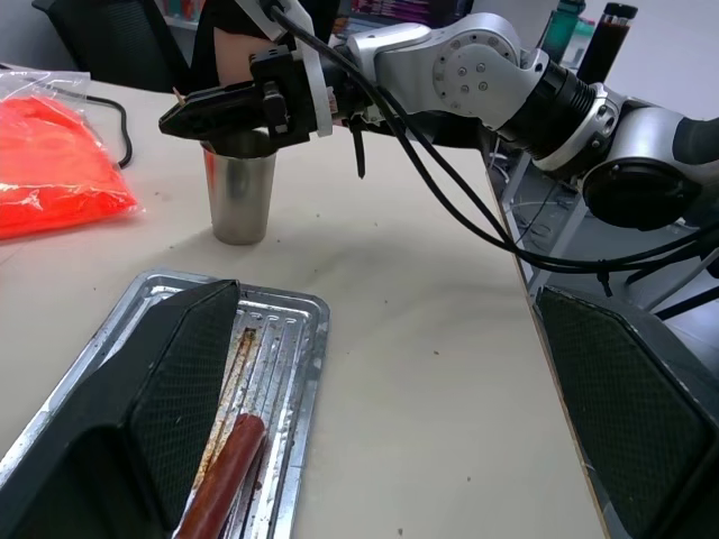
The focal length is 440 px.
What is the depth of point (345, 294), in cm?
34.2
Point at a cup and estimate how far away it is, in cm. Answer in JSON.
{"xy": [238, 197], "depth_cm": 34.1}
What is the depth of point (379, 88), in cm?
29.4
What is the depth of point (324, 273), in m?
0.359
